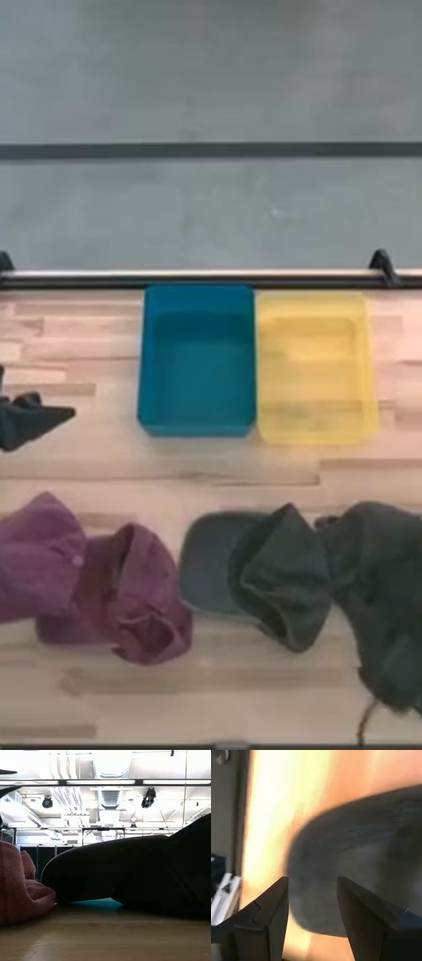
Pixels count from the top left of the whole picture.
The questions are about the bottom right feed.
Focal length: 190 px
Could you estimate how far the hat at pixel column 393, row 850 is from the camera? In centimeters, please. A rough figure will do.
17 cm
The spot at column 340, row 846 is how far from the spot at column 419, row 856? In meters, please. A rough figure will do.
0.07 m
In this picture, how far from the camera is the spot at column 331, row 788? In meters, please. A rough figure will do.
0.16 m
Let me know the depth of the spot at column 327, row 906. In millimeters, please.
206 mm
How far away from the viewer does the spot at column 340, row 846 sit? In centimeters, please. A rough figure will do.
18 cm
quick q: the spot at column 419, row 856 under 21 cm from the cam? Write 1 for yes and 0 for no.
1
